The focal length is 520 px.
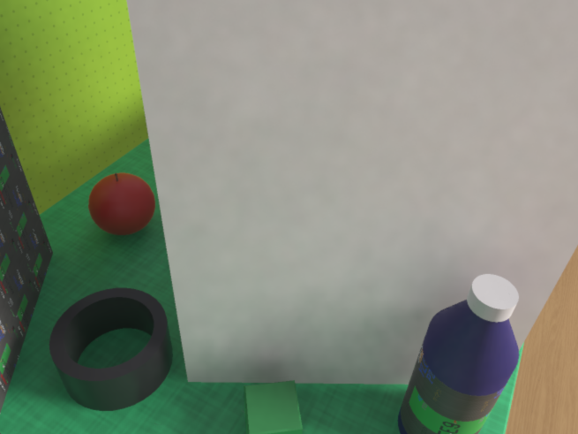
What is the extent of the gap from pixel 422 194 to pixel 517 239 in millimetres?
85

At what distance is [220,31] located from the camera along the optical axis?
0.871 feet

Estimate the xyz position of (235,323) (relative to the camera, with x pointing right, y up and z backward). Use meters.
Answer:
(-0.044, -0.086, -0.425)

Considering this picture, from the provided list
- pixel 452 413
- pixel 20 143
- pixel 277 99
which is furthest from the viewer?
pixel 20 143

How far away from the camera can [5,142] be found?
48.3cm

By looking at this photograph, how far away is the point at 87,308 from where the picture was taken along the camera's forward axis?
1.594 feet

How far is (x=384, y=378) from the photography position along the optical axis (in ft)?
1.580

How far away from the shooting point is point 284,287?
39.7 cm

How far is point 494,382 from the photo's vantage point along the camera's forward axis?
35.2 centimetres

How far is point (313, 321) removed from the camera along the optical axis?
424 mm

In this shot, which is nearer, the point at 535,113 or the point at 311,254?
the point at 535,113

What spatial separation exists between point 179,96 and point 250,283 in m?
0.159

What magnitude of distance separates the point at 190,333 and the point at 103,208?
0.218 meters

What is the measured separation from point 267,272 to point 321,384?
0.159 metres

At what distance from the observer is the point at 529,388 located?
4.367ft

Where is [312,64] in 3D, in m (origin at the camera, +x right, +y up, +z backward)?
(0.013, 0.082, -0.277)

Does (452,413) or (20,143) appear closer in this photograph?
(452,413)
